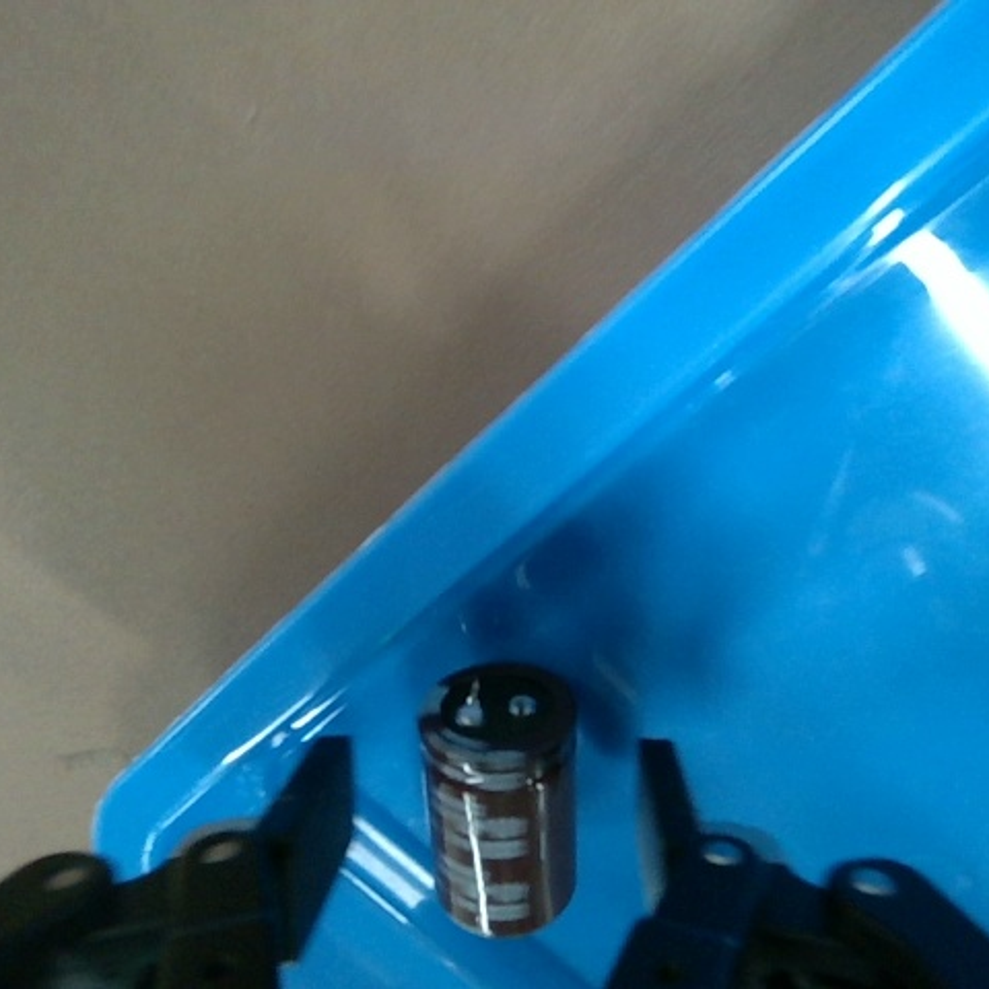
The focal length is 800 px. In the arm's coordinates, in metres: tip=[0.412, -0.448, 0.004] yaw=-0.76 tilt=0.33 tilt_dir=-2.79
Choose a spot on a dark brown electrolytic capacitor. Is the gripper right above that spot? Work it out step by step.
Dark brown electrolytic capacitor: at (499, 792)
Spot straight below the gripper: (492, 805)
Error right in the image ~ 0.008 m
Error up in the image ~ 0.028 m
Image right, in the arm's axes = (cos(yaw), sin(yaw)) = (cos(-0.76), sin(-0.76)) = (0.725, -0.689)
Image up, in the arm's axes = (-sin(yaw), cos(yaw)) = (0.689, 0.725)
Move = error right * image right + error up * image up = 0.008 * (0.725, -0.689) + 0.028 * (0.689, 0.725) = (0.025, 0.015) m
New position = tip + move = (0.412, -0.448) + (0.025, 0.015) = (0.437, -0.433) m
Distance to move = sqrt(0.025**2 + 0.015**2) = 0.029 m
Lined up (within 0.02 m)? 0.029 >= 0.02, so no
